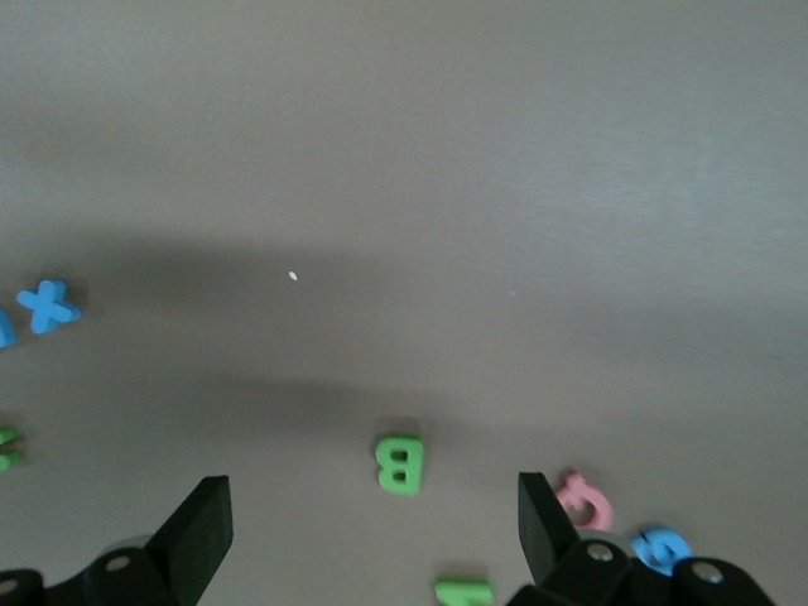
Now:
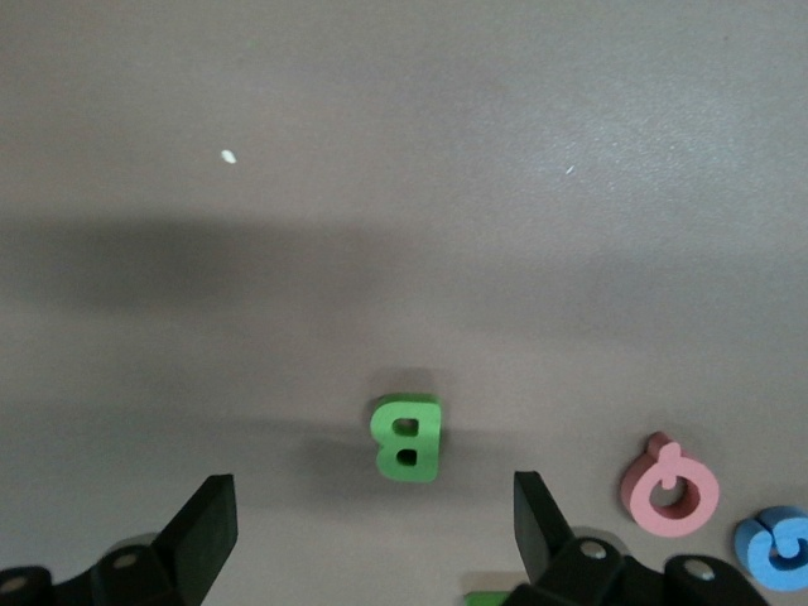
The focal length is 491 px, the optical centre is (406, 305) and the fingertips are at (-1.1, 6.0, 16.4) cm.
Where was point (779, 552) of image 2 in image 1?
[653, 555]
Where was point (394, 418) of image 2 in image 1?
[392, 450]
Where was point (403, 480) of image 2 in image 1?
[396, 493]
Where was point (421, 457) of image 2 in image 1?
[408, 477]
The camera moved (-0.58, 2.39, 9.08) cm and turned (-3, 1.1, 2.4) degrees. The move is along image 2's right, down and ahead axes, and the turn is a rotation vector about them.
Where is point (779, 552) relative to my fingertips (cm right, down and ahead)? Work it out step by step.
Match in image 1: (653, 555)
Lens distortion: small
With the camera's turn undone = (653, 555) rotated by (3, -1.1, -2.4) degrees = (645, 511)
Shift in x = 645 − 779 = -134 px
Pixels from centre = 645 − 406 = 239 px
Depth = (focal length × move right − pixels from centre × move ahead) / shift = (491 × (-0.58) − 239 × 9.08) / (-134) = (-284.78 − 2170.12) / (-134) = -2454.9 / (-134) = 18.3 cm
Right of the camera ≈ 14.0 cm
Down from the camera ≈ 9.3 cm
Offset = (right, down, depth) − fingertips = (14.0, 9.3, 18.3) − (-1.1, 6.0, 16.4) = (15.1, 3.3, 1.9) cm
Would the fingertips close on that exact spot? no
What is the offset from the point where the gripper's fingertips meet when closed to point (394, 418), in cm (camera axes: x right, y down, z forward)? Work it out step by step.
Match in image 1: (392, 450)
Lens distortion: small
With the camera's turn undone = (392, 450) rotated by (3, -1.1, -2.4) degrees = (388, 423)
Shift in x = 388 − 394 = -6 px, too small to triangulate
Estimated depth ≈ 17.4 cm
Right of the camera = (x − centre x) × depth / focal length = (394 − 406) × 17.4 / 491 = -0.4 cm
Down from the camera = (y − centre y) × depth / focal length = (418 − 305) × 17.4 / 491 = 4.0 cm
Offset = (right, down, depth) − fingertips = (-0.4, 4.0, 17.4) − (-1.1, 6.0, 16.4) = (0.7, -2.0, 1.0) cm
Would the fingertips close on that exact spot? maybe
